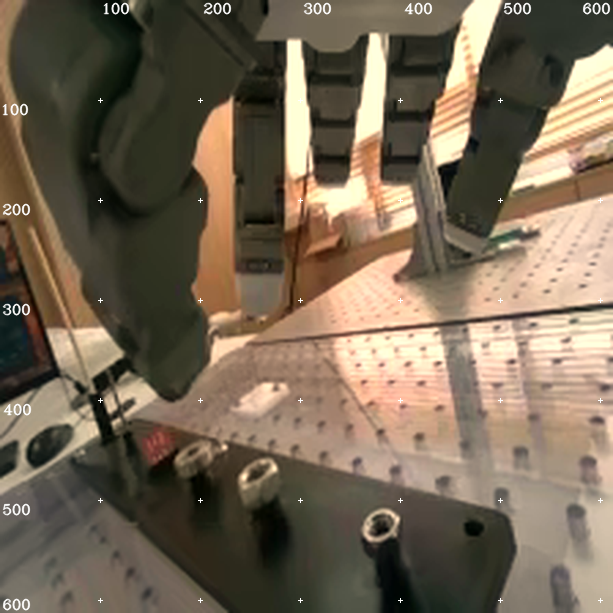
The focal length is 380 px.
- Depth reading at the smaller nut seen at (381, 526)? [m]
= 0.126
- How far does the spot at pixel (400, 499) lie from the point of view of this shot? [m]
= 0.153
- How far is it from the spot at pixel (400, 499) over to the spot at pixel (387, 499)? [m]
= 0.006
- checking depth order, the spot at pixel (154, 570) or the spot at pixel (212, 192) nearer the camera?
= spot at pixel (154, 570)
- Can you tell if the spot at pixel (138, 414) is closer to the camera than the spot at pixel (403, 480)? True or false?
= False.
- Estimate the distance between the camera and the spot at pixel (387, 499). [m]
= 0.156
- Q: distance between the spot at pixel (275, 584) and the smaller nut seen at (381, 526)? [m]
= 0.046
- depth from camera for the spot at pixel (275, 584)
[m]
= 0.139
